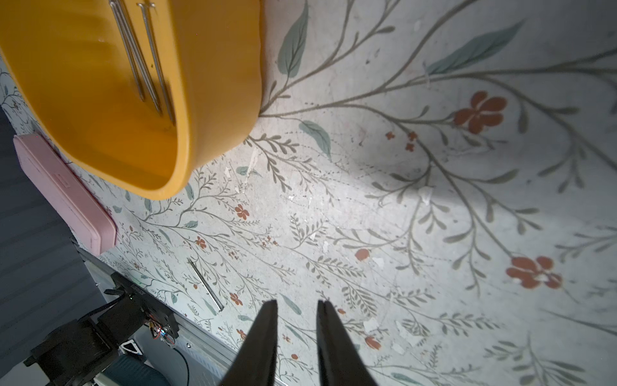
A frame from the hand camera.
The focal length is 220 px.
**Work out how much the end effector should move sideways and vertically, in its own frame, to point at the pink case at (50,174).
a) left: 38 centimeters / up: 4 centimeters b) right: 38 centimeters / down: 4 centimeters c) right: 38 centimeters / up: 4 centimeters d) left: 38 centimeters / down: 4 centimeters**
d) left: 38 centimeters / down: 4 centimeters

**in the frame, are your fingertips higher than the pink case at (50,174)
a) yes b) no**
b) no

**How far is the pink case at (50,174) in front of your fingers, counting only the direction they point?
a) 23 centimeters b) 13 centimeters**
a) 23 centimeters

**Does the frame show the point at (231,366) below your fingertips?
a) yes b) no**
a) yes

